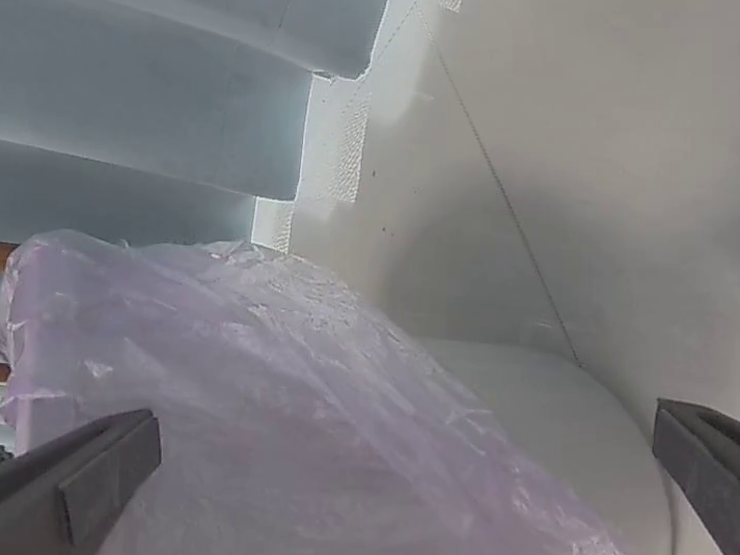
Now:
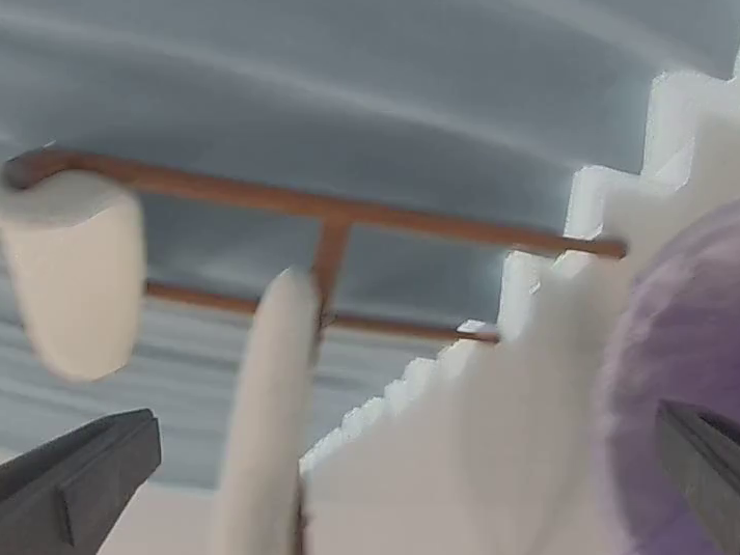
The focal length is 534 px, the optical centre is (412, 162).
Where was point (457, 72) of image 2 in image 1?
[43, 82]
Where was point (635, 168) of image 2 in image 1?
[287, 189]
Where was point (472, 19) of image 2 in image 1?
[57, 18]
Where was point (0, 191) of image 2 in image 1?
out of view
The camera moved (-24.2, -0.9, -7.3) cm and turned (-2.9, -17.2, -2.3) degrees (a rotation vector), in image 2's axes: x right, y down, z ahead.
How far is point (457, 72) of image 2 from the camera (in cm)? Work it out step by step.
In image 1: (43, 82)
Lens distortion: too large to triangulate
Depth: about 57.9 cm
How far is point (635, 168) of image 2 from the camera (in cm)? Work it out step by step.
In image 1: (287, 189)
Lens distortion: too large to triangulate
Depth: about 64.7 cm
